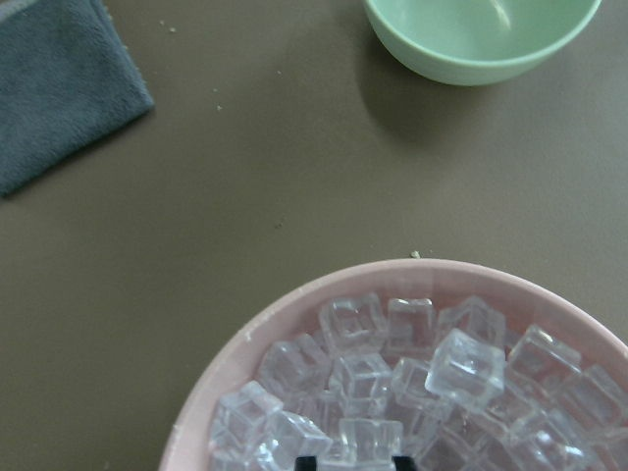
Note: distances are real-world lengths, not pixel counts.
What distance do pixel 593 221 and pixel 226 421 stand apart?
0.24 meters

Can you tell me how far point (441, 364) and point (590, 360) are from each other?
0.06m

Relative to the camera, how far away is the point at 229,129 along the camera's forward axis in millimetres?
297

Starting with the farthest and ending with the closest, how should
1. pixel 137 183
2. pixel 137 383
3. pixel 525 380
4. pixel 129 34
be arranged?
pixel 129 34, pixel 137 183, pixel 137 383, pixel 525 380

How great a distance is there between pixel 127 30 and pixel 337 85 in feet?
0.50

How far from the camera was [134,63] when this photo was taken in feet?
1.02

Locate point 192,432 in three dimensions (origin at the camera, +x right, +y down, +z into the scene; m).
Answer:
(-0.050, 0.081, 0.185)

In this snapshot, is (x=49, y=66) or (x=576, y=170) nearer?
(x=576, y=170)

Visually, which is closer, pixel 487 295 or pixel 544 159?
pixel 487 295

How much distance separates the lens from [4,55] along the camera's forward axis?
0.31 m

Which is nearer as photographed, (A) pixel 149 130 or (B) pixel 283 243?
(B) pixel 283 243

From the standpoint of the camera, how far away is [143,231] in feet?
0.94

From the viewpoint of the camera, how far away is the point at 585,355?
17.9 cm

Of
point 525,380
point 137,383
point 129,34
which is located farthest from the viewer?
point 129,34

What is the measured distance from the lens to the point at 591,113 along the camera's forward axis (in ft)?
0.94

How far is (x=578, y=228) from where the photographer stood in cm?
27.1

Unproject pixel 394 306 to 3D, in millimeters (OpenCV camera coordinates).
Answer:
(35, 32, 199)

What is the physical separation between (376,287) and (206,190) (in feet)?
0.47

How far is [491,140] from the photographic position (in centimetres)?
28.5

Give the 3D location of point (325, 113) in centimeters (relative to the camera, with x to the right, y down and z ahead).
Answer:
(0.7, -7.9, 29.5)

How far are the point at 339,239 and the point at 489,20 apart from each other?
17.2 centimetres

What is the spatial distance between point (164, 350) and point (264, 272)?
75 mm

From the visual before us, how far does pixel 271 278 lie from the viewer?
275 mm
